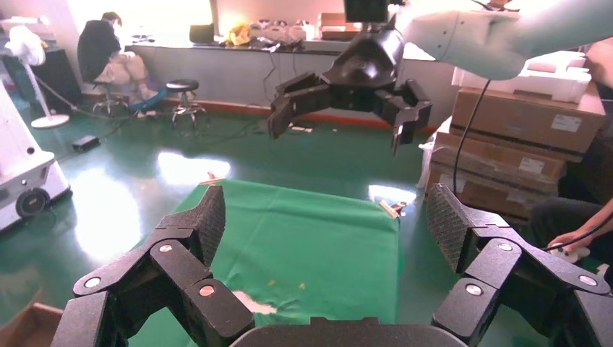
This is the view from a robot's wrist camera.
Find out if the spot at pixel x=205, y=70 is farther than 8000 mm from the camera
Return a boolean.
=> False
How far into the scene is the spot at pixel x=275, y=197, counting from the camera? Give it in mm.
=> 926 mm
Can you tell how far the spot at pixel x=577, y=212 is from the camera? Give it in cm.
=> 101.0 cm
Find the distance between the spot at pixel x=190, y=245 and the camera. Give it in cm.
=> 11.6 cm
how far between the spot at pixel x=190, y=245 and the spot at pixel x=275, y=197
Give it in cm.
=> 81.2 cm
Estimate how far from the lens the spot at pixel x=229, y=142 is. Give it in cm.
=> 321.6 cm
